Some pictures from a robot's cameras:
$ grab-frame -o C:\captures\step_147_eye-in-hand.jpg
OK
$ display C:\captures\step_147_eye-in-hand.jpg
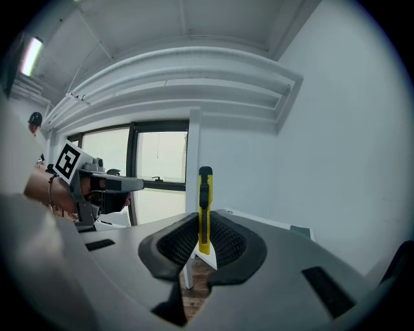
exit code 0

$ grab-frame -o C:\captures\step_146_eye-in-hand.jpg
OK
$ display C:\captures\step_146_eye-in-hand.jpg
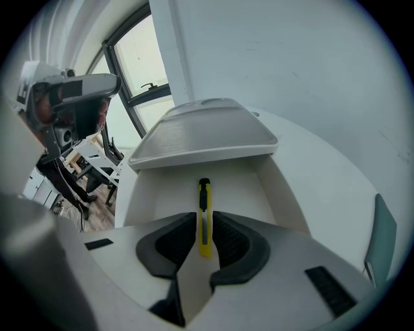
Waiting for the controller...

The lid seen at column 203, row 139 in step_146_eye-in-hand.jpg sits 13.0 centimeters from the camera.
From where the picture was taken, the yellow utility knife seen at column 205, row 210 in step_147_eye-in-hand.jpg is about 10.3 centimeters away.
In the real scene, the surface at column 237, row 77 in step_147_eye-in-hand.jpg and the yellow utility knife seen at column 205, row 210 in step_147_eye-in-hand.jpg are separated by 108.4 centimeters, point to point.
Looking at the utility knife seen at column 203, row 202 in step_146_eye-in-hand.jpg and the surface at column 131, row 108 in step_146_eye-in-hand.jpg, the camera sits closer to the utility knife seen at column 203, row 202 in step_146_eye-in-hand.jpg.
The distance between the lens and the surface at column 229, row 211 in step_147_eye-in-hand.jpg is 87.3 centimeters.
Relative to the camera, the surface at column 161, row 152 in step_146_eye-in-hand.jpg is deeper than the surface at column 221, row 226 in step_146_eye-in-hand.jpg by 3.2 centimeters.
